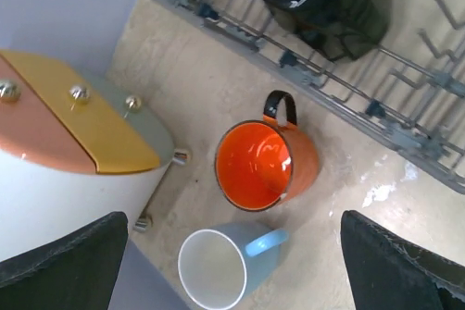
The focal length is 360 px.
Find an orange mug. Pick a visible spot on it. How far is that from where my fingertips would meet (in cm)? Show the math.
Where the fingertips would meet: at (232, 220), depth ≈ 14.8 cm
Orange mug: at (265, 158), depth ≈ 43.4 cm
Ahead = object depth − fingertip depth = 43.4 − 14.8 = 28.6 cm
Right of the fingertips ≈ 2.3 cm
Down from the fingertips ≈ -2.6 cm
Total distance = √(ahead² + right² + down²) = √(28.6² + 2.3² + (-2.6)²) = 28.8 cm
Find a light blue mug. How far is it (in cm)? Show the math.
Pixel: (224, 258)
Edge pixels: (202, 229), (257, 284)
Size in pixels = √((257 − 202)² + (284 − 229)²) = 78 px
Actual size ≈ 7.8 cm
Depth = focal length × actual size ÷ size in pixels = 360 × 7.8 ÷ 78 = 36.0 cm
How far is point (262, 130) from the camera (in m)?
0.379
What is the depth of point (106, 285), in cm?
12.6
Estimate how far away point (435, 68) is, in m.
0.349
